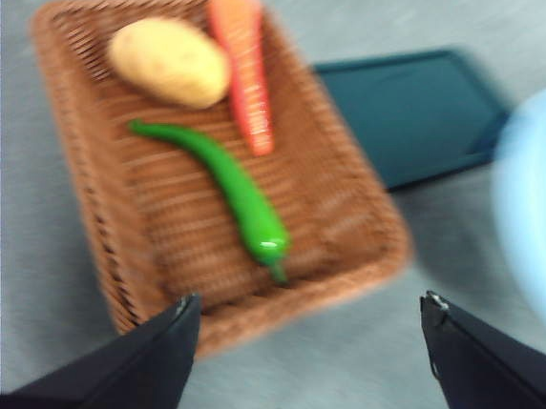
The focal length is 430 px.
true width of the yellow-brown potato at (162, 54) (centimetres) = 6.7
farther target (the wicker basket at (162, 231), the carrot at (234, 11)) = carrot
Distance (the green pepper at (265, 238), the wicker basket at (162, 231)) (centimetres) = 8.1
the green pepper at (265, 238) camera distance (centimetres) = 30.7
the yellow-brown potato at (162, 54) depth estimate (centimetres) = 34.5
